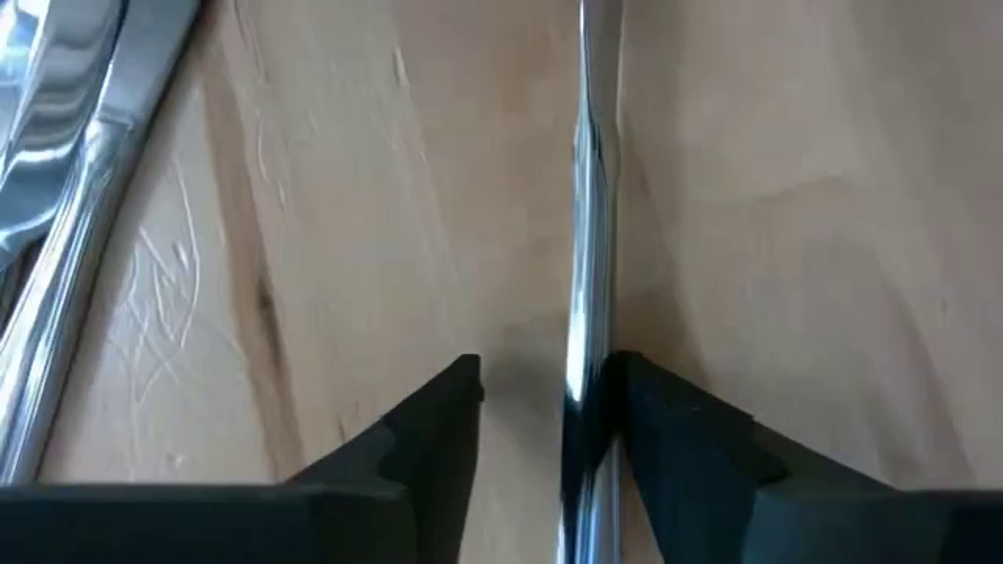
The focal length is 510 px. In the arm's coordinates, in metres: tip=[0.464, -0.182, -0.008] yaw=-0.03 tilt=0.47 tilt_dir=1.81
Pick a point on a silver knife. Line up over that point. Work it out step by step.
Silver knife: at (47, 318)
Going straight down, the gripper lands at: (551, 374)
Gap right in the picture ≈ -0.113 m
Gap up in the picture ≈ 0.012 m
Picture right, in the arm's axes = (cos(yaw), sin(yaw)) = (cos(-0.03), sin(-0.03)) = (1.000, -0.030)
Picture up, in the arm's axes = (-sin(yaw), cos(yaw)) = (0.030, 1.000)
Move = gap right · picture right + gap up · picture up = -0.113 · (1.000, -0.030) + 0.012 · (0.030, 1.000) = (-0.113, 0.015) m
New position = tip + move = (0.464, -0.182) + (-0.113, 0.015) = (0.351, -0.167) m
Distance to move = √((-0.113)² + 0.015²) = 0.114 m
Already lined up (within 0.02 m)? 0.114 ≥ 0.02, so no
